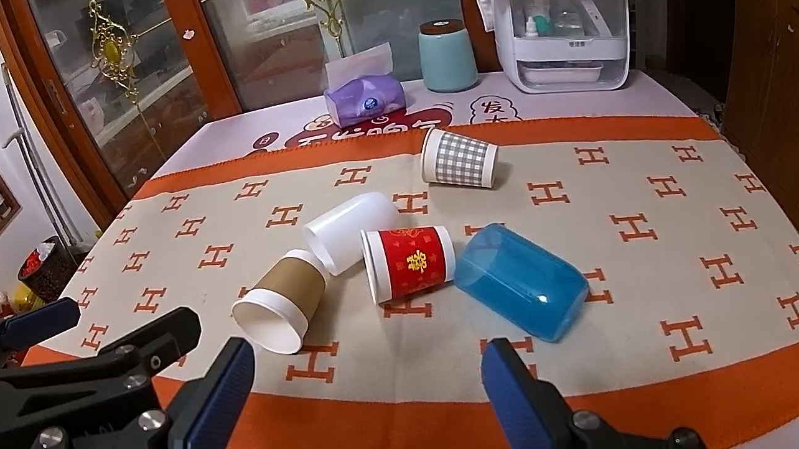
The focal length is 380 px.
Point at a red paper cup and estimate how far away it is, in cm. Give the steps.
Position in the image: (406, 260)
Edges: (404, 228), (415, 292)
Apparent size = √((415 - 404)² + (292 - 228)²) = 65 px
Actual size ≈ 5.7 cm
Depth = focal length × actual size / apparent size = 380 × 5.7 / 65 = 33.3 cm
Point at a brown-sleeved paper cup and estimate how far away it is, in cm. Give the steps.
Position in the image: (289, 297)
Edges: (262, 277), (308, 324)
Apparent size = √((308 - 262)² + (324 - 277)²) = 66 px
Actual size ≈ 5.9 cm
Depth = focal length × actual size / apparent size = 380 × 5.9 / 66 = 34.0 cm
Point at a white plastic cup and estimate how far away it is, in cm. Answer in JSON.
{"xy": [333, 232], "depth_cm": 37.7}
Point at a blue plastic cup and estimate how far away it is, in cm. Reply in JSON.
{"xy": [506, 272], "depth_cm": 29.1}
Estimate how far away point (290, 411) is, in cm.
29.7
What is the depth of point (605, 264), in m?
0.325
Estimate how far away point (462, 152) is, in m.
0.426
